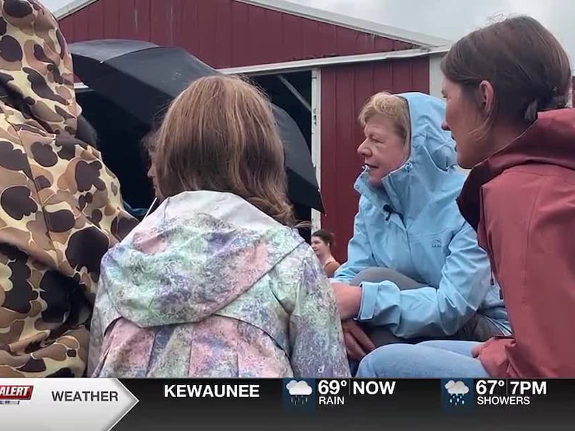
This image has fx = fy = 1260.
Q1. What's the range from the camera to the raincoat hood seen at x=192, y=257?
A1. Somewhere near 231.1 cm.

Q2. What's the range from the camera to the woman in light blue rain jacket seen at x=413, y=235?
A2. Somewhere near 293.4 cm.

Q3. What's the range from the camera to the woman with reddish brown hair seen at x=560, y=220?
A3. Somewhere near 223.4 cm.

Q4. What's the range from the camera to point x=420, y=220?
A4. Somewhere near 292.9 cm.

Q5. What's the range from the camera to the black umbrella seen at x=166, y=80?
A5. Somewhere near 344.6 cm.

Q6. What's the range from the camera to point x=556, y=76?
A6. Somewhere near 242.1 cm.

